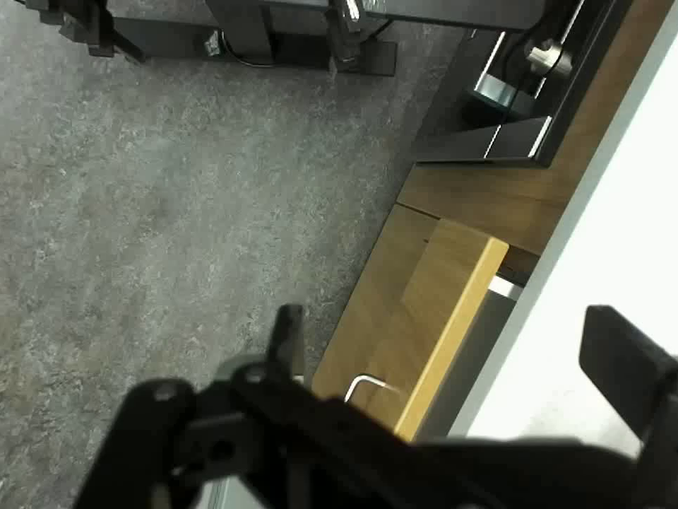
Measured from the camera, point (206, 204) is 124 cm away.
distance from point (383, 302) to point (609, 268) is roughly 52 cm
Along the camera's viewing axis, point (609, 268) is 40 cm out.
